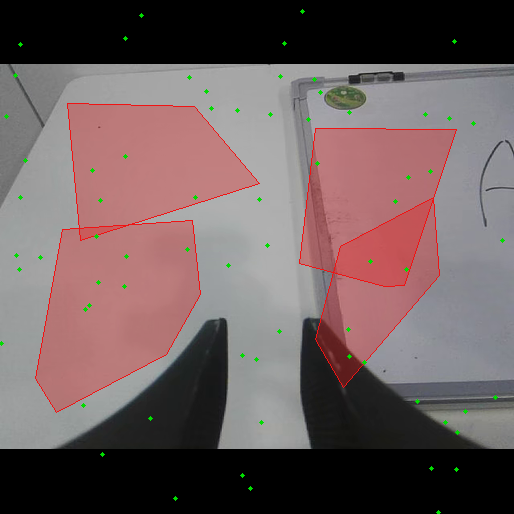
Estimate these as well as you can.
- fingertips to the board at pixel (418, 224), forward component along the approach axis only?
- 11.0 inches.
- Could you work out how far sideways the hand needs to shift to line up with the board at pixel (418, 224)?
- Right: 6.2 inches.
